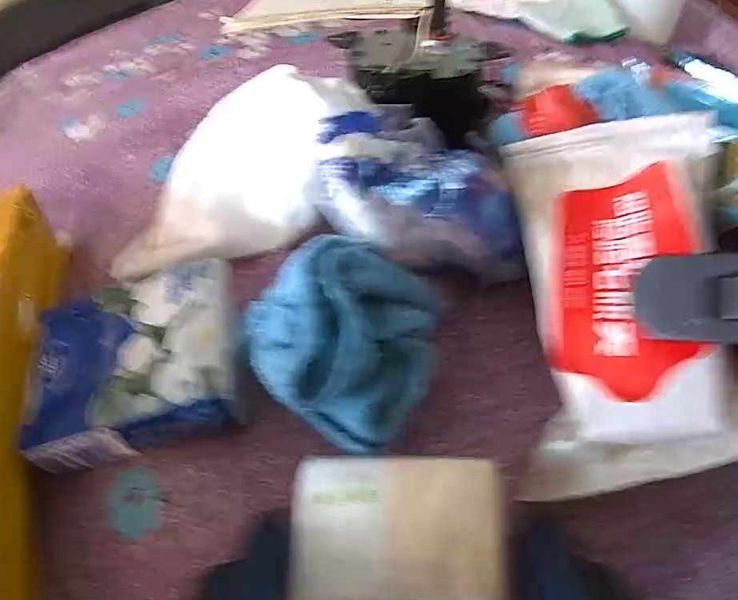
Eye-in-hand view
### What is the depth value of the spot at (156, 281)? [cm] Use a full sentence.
The spot at (156, 281) lies at roughly 15.0 cm from the camera.

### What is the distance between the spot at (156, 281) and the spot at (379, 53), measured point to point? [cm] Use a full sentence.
The segment joining the spot at (156, 281) and the spot at (379, 53) has a length of 12.7 cm.

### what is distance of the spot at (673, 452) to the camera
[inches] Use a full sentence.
The spot at (673, 452) sits 4.1 in from the camera.

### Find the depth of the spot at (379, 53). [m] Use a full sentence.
The spot at (379, 53) lies at roughly 0.191 m from the camera.

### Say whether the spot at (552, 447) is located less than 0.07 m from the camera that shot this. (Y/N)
N.

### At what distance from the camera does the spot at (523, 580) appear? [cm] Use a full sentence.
The camera sees the spot at (523, 580) at a depth of 10.5 cm.

